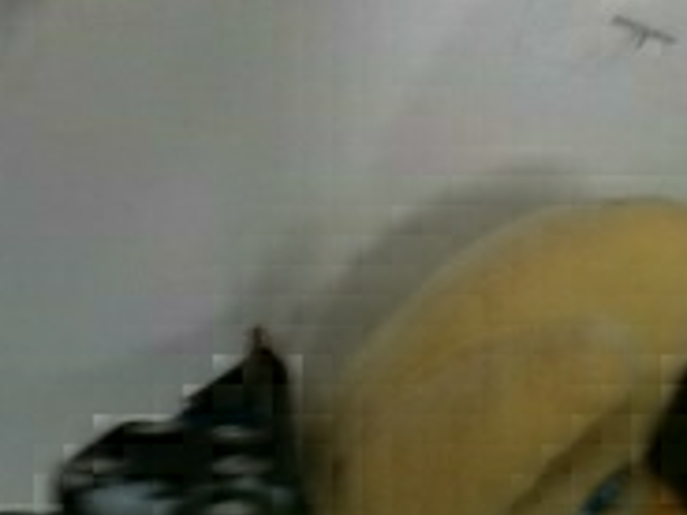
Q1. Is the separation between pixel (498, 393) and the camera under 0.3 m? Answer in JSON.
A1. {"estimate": true}

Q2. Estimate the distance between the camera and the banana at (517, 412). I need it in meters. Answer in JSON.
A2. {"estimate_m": 0.15}

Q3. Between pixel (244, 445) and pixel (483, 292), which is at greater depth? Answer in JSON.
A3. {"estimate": "pixel (483, 292)"}

